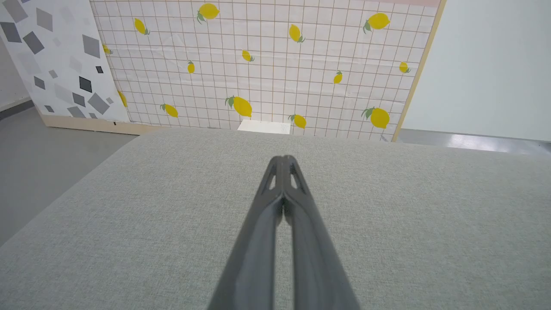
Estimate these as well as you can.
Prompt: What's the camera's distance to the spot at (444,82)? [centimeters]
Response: About 93.8cm

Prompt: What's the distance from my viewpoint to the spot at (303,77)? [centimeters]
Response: About 82.0cm

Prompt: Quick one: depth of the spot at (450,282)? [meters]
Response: About 0.180m

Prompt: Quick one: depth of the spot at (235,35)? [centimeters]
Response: About 76.4cm

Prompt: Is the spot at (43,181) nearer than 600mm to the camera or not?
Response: No

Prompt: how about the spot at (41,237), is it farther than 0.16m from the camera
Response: Yes

